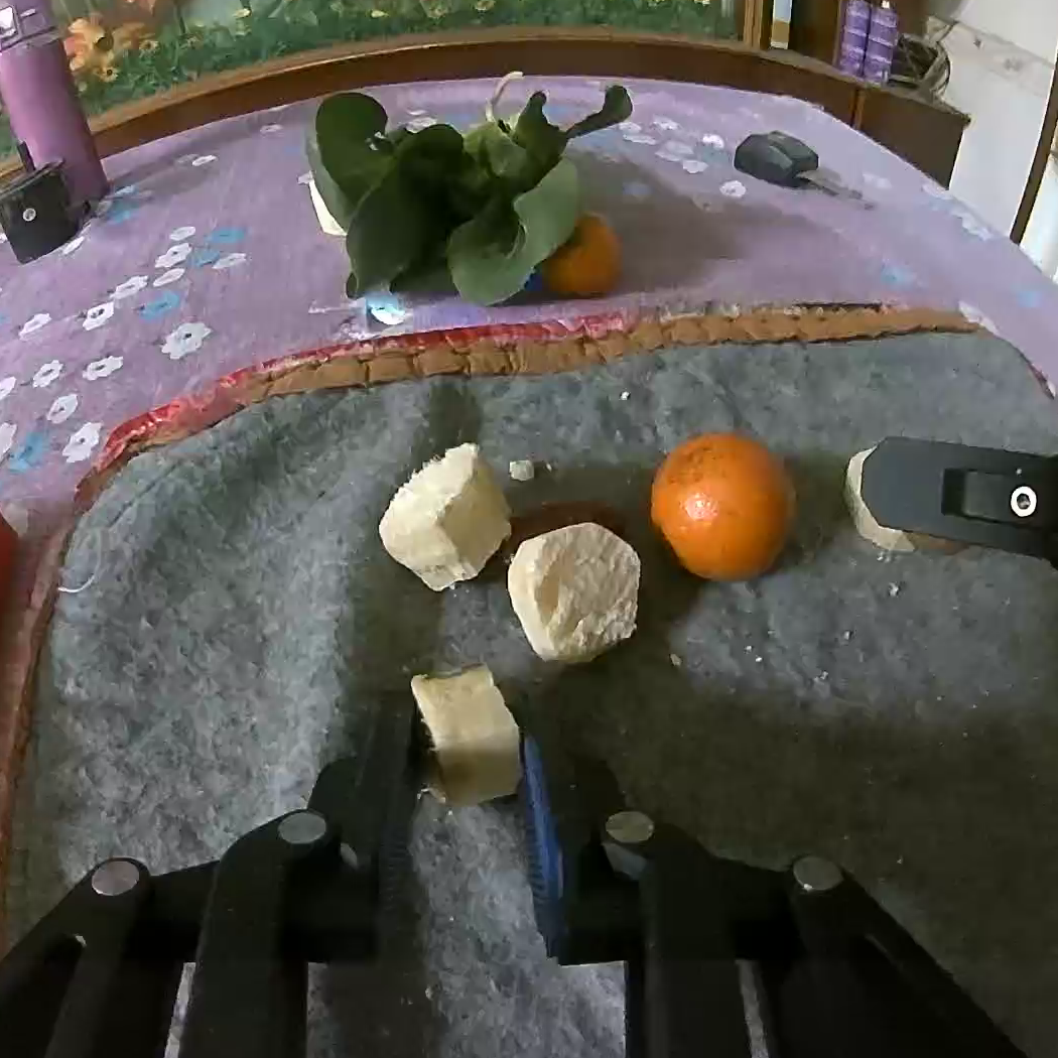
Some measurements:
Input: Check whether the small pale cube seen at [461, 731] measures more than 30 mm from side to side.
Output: Nope
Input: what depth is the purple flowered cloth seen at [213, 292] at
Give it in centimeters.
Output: Around 25.6 cm
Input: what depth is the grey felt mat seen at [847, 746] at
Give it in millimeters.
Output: Around 114 mm
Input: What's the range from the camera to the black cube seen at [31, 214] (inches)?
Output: Around 12.5 in
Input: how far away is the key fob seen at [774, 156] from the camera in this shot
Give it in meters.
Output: Around 0.298 m
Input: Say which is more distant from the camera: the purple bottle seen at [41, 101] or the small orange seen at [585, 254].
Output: The purple bottle
